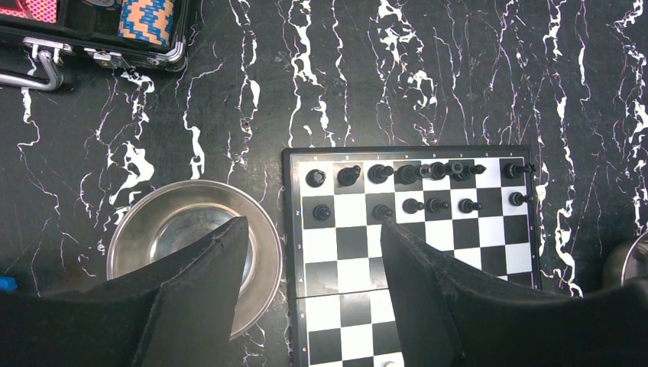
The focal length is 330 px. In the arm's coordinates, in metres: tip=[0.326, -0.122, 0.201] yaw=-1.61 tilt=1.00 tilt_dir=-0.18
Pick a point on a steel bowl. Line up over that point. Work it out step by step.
Steel bowl: at (183, 210)
Going straight down, the gripper lands at: (274, 222)
Offset right in the image ≈ -0.083 m
Offset up in the image ≈ 0.010 m
Image right, in the arm's axes = (cos(yaw), sin(yaw)) = (cos(-1.61), sin(-1.61)) = (-0.039, -0.999)
Image up, in the arm's axes = (-sin(yaw), cos(yaw)) = (0.999, -0.039)
Move = offset right × image right + offset up × image up = -0.083 × (-0.039, -0.999) + 0.010 × (0.999, -0.039) = (0.013, 0.083) m
Goal = tip + move = (0.326, -0.122) + (0.013, 0.083) = (0.339, -0.039) m
Distance to move = √(0.013² + 0.083²) = 0.084 m
Lined up before moving (within 0.02 m)? 0.084 ≥ 0.02, so no
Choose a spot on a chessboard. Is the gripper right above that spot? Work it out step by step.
Chessboard: at (453, 191)
Going straight down, the gripper lands at: (274, 222)
Offset right in the image ≈ 0.186 m
Offset up in the image ≈ 0.034 m
Image right, in the arm's axes = (cos(yaw), sin(yaw)) = (cos(-1.61), sin(-1.61)) = (-0.039, -0.999)
Image up, in the arm's axes = (-sin(yaw), cos(yaw)) = (0.999, -0.039)
Move = offset right × image right + offset up × image up = 0.186 × (-0.039, -0.999) + 0.034 × (0.999, -0.039) = (0.027, -0.187) m
Goal = tip + move = (0.326, -0.122) + (0.027, -0.187) = (0.353, -0.309) m
Distance to move = √(0.027² + (-0.187)²) = 0.189 m
Lined up (within 0.02 m)? 0.189 ≥ 0.02, so no
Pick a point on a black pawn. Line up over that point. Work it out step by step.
Black pawn: at (413, 206)
Going straight down, the gripper lands at: (274, 222)
Offset right in the image ≈ 0.133 m
Offset up in the image ≈ 0.018 m
Image right, in the arm's axes = (cos(yaw), sin(yaw)) = (cos(-1.61), sin(-1.61)) = (-0.039, -0.999)
Image up, in the arm's axes = (-sin(yaw), cos(yaw)) = (0.999, -0.039)
Move = offset right × image right + offset up × image up = 0.133 × (-0.039, -0.999) + 0.018 × (0.999, -0.039) = (0.013, -0.134) m
Goal = tip + move = (0.326, -0.122) + (0.013, -0.134) = (0.339, -0.256) m
Distance to move = √(0.013² + (-0.134)²) = 0.135 m
Lined up before moving (within 0.02 m)? 0.135 ≥ 0.02, so no
